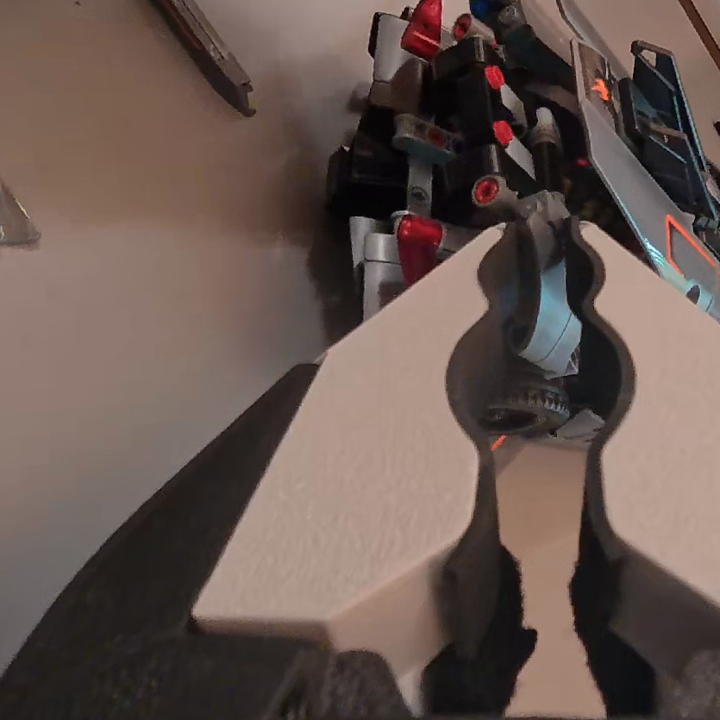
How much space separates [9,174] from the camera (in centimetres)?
17.8

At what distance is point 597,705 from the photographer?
0.22 metres

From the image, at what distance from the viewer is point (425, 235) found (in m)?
0.16

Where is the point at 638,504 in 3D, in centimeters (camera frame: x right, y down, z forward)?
(3.0, 1.6, 7.1)

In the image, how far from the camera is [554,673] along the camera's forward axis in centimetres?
21.6

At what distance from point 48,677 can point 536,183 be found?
130 mm

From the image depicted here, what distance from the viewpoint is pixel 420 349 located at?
97 mm

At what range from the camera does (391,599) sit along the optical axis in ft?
0.23

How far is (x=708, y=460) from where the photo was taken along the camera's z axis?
73 mm

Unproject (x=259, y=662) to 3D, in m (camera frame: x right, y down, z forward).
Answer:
(-0.007, 0.026, 0.067)

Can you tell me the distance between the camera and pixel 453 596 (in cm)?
7.3

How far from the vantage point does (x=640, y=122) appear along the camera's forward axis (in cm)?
16.1

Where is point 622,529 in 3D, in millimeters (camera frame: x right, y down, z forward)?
(28, 18, 69)
